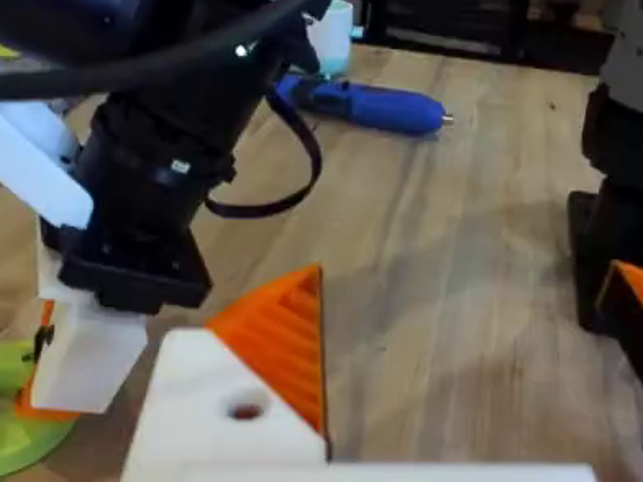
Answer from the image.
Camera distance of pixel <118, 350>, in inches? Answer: 10.6 inches
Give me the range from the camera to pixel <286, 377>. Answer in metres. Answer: 0.133 metres
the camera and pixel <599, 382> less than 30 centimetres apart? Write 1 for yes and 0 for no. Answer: 0
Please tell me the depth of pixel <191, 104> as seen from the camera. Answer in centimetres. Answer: 22.7 centimetres
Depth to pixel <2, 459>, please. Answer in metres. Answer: 0.303 metres
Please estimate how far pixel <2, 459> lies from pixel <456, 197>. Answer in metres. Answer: 0.429 metres
